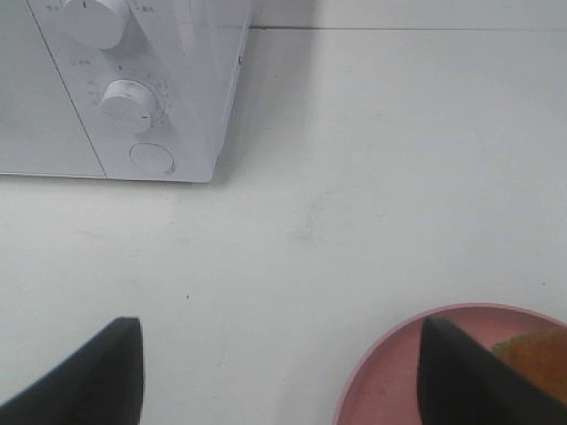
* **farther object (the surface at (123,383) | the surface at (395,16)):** the surface at (395,16)
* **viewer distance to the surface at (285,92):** 0.561m
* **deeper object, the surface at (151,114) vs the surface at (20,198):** the surface at (20,198)
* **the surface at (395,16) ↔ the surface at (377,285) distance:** 0.354m
